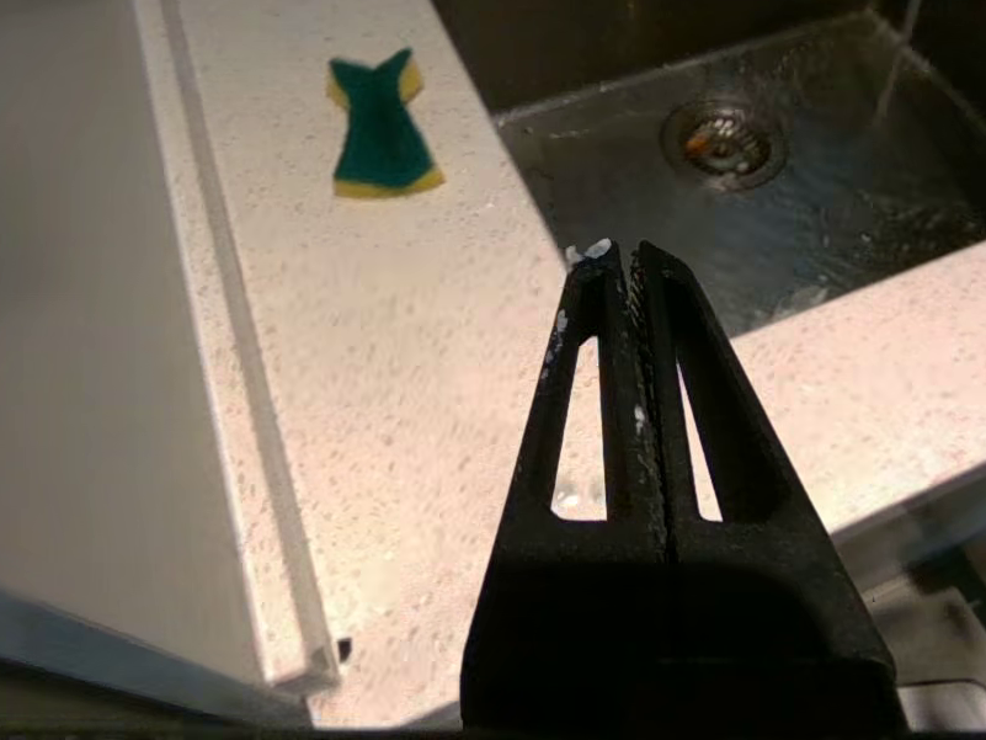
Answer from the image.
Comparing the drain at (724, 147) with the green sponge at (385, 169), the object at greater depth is the drain.
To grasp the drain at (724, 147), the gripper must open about 116 millimetres.
